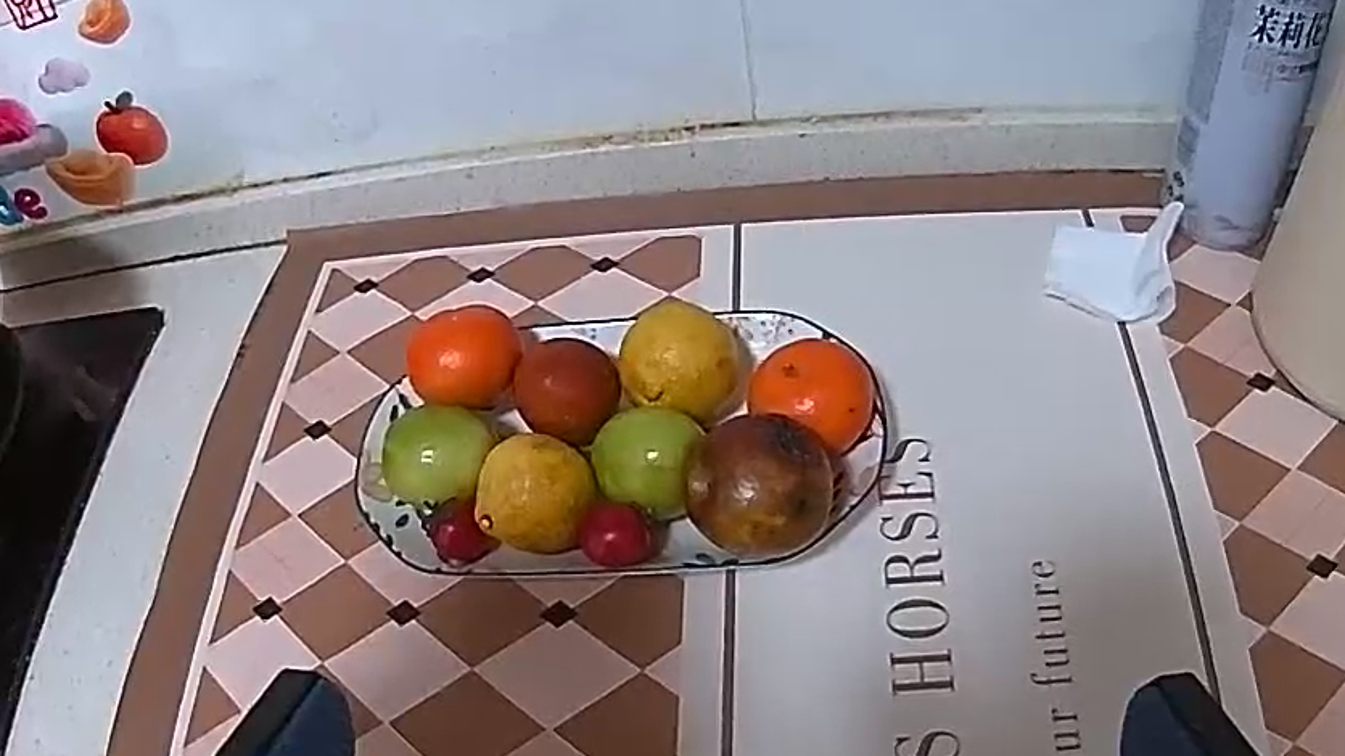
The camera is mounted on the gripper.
Moving the green apple the least distance sideways to touch a side border, which border, left or right, would it touch? Answer: left
If the green apple rolls and bumps the brownish round fruit at (760, 481), does the brownish round fruit at (760, 481) get pushed right or left as the camera sees it? Answer: right
Which appears later when sweeping across the photo from left to right, the brownish round fruit at (760, 481) or the crumpled tissue? Answer: the crumpled tissue
For the quickest grab of the oval plate at (386, 510), should the gripper parked at the right or left edge of the picture be used? Answer: left
